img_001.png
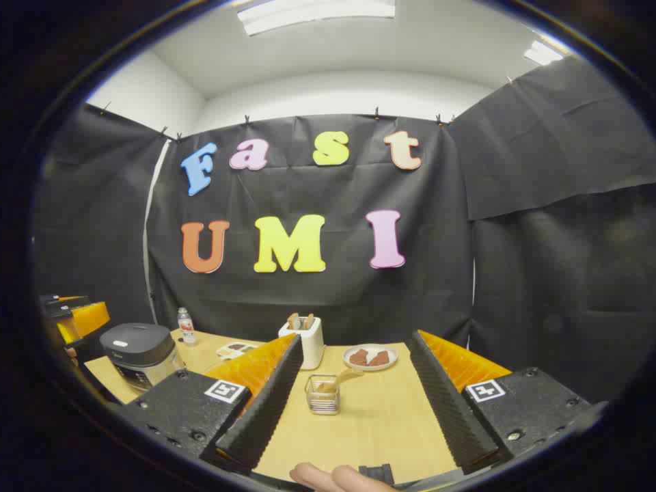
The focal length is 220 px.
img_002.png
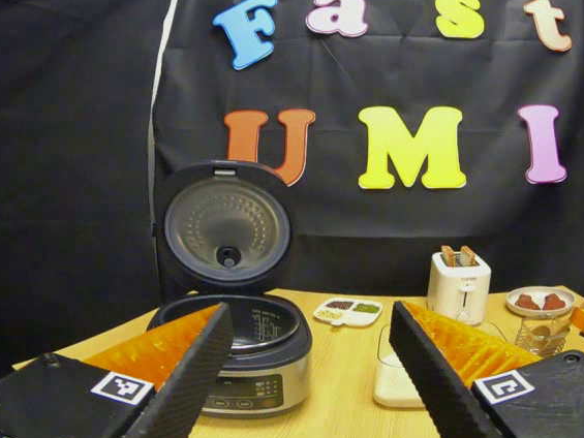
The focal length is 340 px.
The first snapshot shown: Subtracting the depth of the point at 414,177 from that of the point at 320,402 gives -67 cm.
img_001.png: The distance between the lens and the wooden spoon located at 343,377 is 37 cm.
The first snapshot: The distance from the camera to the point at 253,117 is 130 cm.
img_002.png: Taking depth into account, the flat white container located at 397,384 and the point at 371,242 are 60 cm apart.
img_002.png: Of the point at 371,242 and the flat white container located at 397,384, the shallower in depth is the flat white container located at 397,384.
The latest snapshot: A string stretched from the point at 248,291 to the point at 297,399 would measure 22 cm.
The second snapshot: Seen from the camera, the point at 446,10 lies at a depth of 82 cm.
